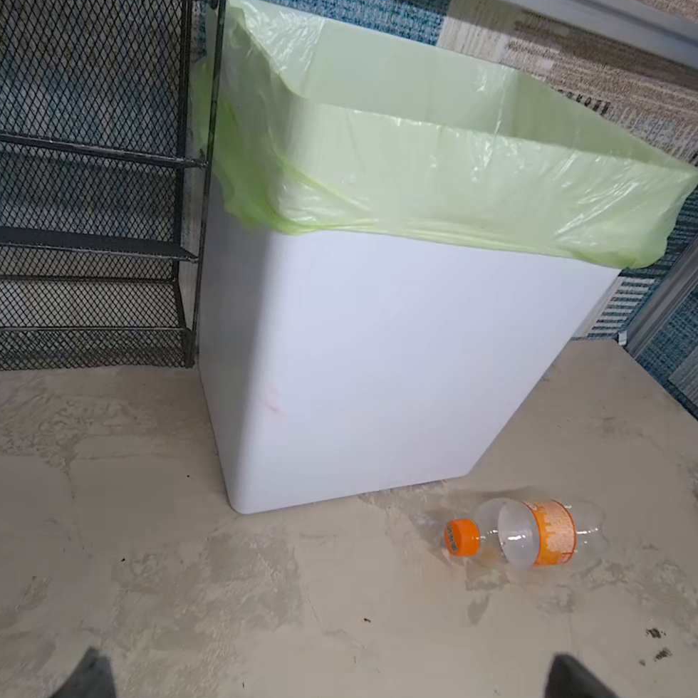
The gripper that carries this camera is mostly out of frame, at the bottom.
**Question:** How would the gripper need to translate, in its own coordinates, for its tips to touch the bin at pixel (434, 210)?
**Answer:** right 6.0 cm, up 5.9 cm, forward 21.1 cm

**Question:** Quick check: fingertips to the bottle at pixel (534, 533), along the approach axis, how far?
**Answer:** 26.9 cm

**Question:** Where does the bottle at pixel (534, 533) sit, left or right, with respect to the gripper?
**Answer:** right

